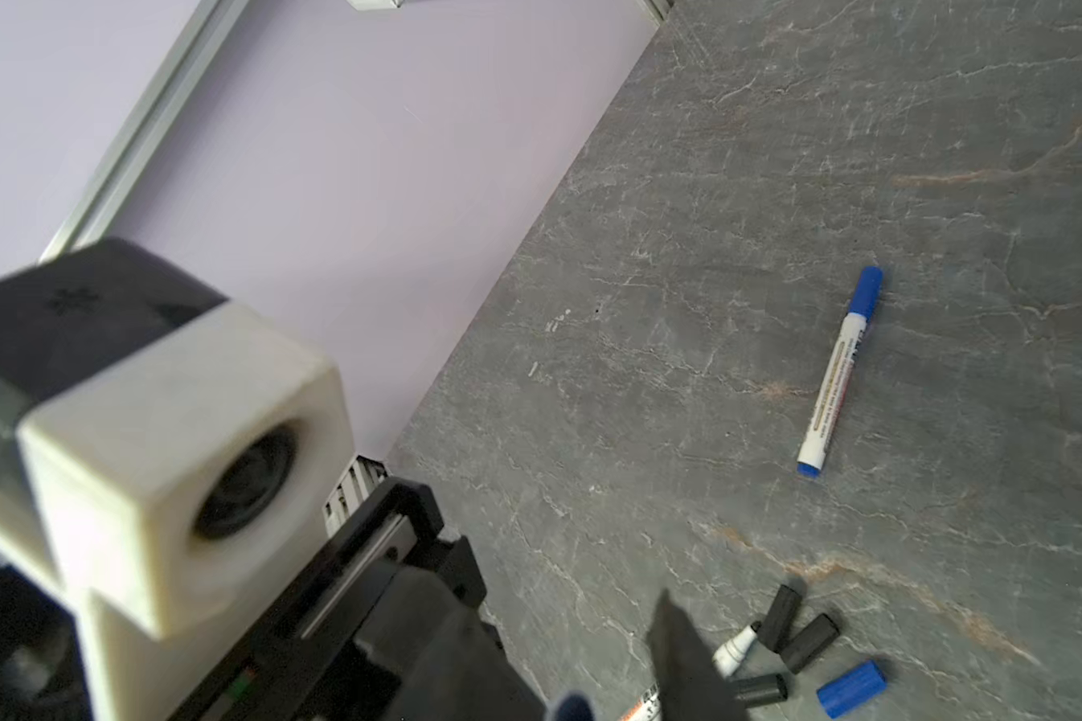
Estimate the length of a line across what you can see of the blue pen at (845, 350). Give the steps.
True span ~ 13.9 cm
Edge pixels: (805, 475), (874, 266)
Span in the image = sqrt((874 - 805)**2 + (475 - 266)**2) = 220 px
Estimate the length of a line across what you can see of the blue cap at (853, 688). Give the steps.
True span ~ 3.4 cm
Edge pixels: (822, 706), (880, 673)
Span in the image = sqrt((880 - 822)**2 + (706 - 673)**2) = 67 px
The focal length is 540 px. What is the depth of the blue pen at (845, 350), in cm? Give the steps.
Distance = focal length * true span / span in the image = 540 * 13.9 / 220 = 34.1 cm
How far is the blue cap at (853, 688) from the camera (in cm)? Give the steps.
Distance = focal length * true span / span in the image = 540 * 3.4 / 67 = 27.4 cm
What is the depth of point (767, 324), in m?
0.41
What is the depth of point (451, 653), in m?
0.08
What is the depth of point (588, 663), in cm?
40.0
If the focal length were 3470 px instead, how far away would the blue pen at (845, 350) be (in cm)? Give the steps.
Distance = focal length * true span / span in the image = 3470 * 13.9 / 220 = 219.2 cm
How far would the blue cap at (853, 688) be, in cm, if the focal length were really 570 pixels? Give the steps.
Distance = focal length * true span / span in the image = 570 * 3.4 / 67 = 28.9 cm
